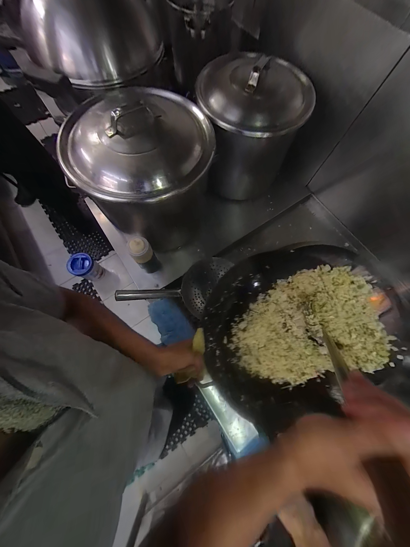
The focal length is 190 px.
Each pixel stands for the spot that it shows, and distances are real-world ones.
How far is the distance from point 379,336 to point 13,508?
2.040ft

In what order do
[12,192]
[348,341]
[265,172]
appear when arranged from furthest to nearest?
[12,192] → [265,172] → [348,341]

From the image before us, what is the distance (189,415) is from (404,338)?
47.75 inches

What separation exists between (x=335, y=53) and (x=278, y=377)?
44.42 inches

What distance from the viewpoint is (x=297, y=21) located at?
2.500 feet

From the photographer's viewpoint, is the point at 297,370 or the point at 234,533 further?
the point at 297,370

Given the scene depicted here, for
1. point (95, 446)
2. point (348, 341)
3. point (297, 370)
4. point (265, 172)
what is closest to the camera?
point (95, 446)

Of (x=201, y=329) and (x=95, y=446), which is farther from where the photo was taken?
(x=201, y=329)

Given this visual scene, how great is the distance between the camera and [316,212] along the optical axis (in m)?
0.85

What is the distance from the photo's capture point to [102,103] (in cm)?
51.4

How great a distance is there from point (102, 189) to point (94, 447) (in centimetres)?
47.6

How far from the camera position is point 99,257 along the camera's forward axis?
159.9 cm

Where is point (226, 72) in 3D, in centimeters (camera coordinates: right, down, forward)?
(7.0, -64.4, 59.5)

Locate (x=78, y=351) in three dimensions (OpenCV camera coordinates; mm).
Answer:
(-151, 93, 221)

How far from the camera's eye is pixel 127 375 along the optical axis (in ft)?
1.02

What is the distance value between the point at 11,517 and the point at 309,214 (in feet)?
3.40

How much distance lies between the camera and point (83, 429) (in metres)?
0.19

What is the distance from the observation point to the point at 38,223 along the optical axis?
5.713ft

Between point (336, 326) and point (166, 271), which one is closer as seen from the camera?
point (336, 326)

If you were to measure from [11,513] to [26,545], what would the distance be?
0.03 metres

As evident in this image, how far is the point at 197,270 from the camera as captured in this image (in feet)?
2.35

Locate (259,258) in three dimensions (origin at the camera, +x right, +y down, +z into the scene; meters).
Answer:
(0.154, -0.042, 0.529)

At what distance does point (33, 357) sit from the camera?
170mm
